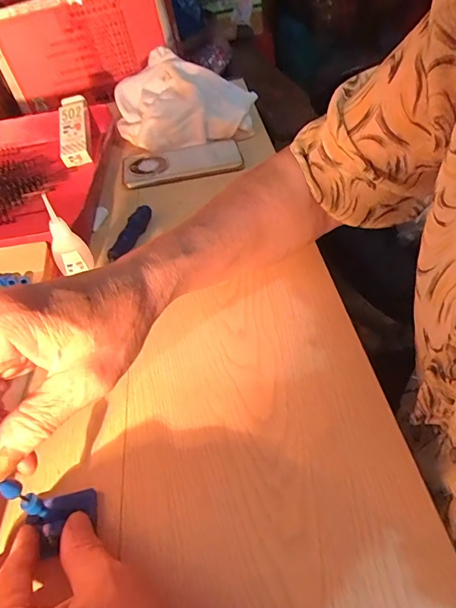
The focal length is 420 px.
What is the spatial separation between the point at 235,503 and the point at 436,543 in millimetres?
120

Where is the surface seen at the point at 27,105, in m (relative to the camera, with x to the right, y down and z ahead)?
(-0.421, -0.417, 0.872)

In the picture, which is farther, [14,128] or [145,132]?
[14,128]

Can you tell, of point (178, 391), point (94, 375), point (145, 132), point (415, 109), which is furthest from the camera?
point (145, 132)

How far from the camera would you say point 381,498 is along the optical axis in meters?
0.260

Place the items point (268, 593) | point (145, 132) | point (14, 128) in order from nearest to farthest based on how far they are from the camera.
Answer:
point (268, 593) → point (145, 132) → point (14, 128)

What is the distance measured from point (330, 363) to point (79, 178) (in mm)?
443

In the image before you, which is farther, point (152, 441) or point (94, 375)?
point (152, 441)

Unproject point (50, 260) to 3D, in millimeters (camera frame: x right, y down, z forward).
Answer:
(-181, -44, 425)

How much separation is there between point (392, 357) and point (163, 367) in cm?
88.3

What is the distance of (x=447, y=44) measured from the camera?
243mm

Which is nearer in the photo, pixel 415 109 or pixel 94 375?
pixel 94 375

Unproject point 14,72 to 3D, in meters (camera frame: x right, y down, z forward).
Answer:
(-0.419, -0.455, 0.817)

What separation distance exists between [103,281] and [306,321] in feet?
0.656

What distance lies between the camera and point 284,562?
0.791ft

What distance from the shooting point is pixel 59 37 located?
77.4cm

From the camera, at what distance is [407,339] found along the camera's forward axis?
3.545 ft

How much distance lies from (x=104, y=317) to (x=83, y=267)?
0.242 m

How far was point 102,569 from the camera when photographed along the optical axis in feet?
0.685

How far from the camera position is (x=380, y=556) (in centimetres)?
23.7

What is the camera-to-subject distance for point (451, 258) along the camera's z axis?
26.0 centimetres

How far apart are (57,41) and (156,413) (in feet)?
2.581

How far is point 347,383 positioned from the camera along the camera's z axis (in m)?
0.319
